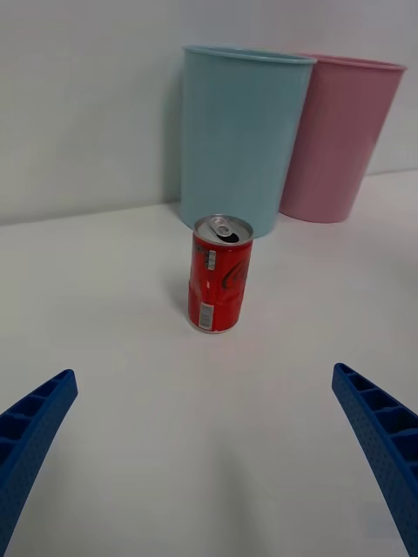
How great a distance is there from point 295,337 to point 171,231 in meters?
0.246

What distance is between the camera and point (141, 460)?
0.229 meters

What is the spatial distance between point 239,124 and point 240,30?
0.599ft

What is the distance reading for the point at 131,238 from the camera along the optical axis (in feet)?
1.555

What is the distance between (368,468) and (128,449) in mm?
164

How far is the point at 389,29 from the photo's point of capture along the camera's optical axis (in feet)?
1.899

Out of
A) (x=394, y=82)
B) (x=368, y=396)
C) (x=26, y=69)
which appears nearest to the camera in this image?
(x=368, y=396)

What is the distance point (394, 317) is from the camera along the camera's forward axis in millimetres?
372

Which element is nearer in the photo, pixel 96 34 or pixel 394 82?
pixel 96 34

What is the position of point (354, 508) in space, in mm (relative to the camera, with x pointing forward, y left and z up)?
(209, -91, -141)

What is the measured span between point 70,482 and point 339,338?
0.849ft

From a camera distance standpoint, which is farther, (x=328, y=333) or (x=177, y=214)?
(x=177, y=214)

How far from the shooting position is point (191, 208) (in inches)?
19.47

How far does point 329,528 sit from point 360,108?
47.5cm

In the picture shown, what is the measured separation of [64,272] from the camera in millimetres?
401

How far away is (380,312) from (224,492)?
10.31 inches

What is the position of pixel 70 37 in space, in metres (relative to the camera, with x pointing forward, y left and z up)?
(0.397, 0.160, 0.284)

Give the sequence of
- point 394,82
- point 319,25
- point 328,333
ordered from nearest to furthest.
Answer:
point 328,333
point 394,82
point 319,25

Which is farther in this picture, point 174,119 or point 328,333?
point 174,119

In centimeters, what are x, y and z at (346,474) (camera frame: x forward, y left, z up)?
(22.6, -9.2, -13.0)

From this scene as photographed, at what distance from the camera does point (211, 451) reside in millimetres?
236

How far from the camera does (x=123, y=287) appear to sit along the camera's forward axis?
0.386 metres

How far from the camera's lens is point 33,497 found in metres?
0.206
